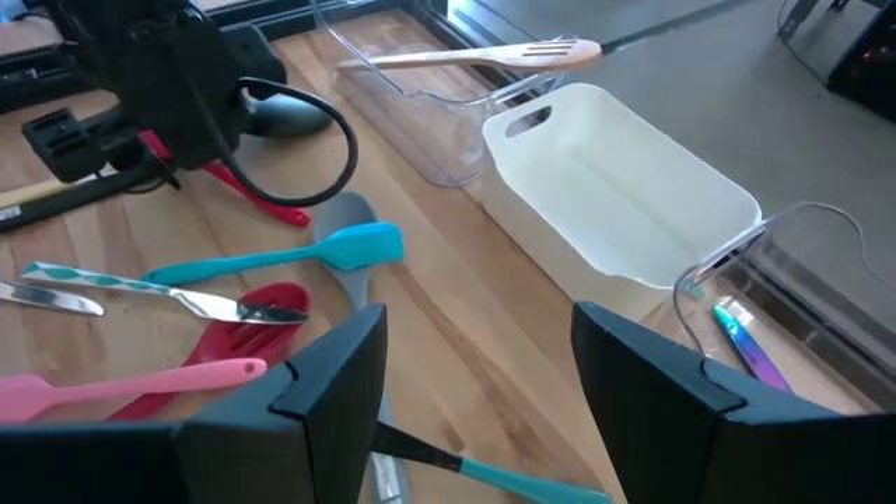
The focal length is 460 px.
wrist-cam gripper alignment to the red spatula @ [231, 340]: Left: 0.161 meters, down: 0.118 meters
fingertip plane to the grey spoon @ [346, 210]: 0.276 meters
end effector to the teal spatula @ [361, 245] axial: 0.237 meters
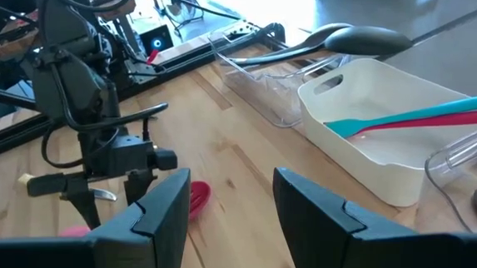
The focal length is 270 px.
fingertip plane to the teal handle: 0.198 meters
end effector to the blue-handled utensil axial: 0.271 meters
